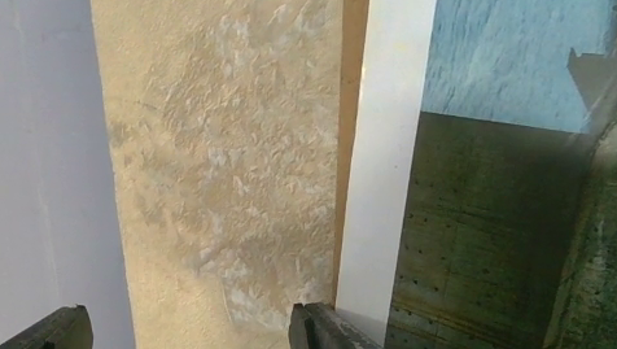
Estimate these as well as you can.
1. I'd like the distance from the camera to the surface at (x=581, y=273). (Unit: millimetres) Leave out the unit.
112
2. I need to know which of the surface at (x=367, y=344) and the surface at (x=389, y=266) is farther from the camera.
surface at (x=389, y=266)
3. Of the surface at (x=279, y=244) and the surface at (x=515, y=319), which has the smaller depth?
surface at (x=515, y=319)
4. Depth reading at the surface at (x=534, y=217)? (Unit: millimetres) Leave out the unit.
115
